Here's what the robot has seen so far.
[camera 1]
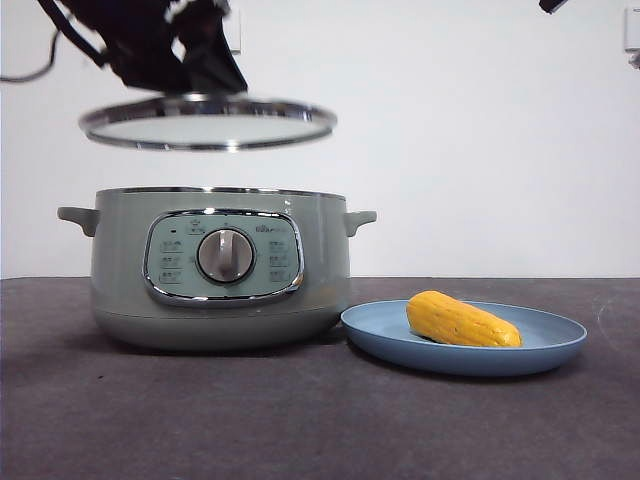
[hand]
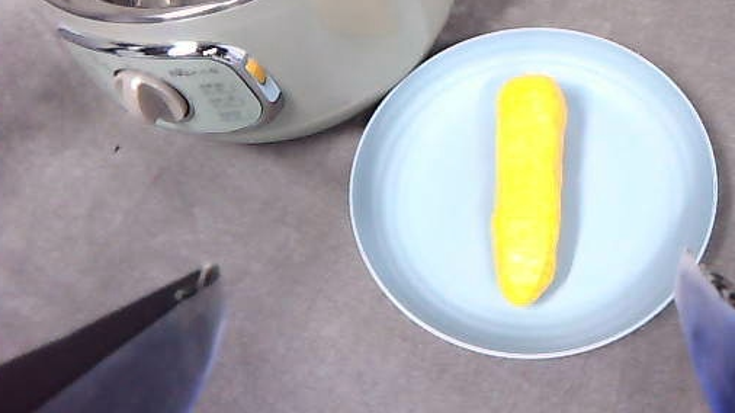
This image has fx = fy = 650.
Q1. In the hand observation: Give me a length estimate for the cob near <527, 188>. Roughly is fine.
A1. 5 inches.

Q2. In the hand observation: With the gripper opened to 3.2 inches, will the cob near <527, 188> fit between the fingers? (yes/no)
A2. Yes.

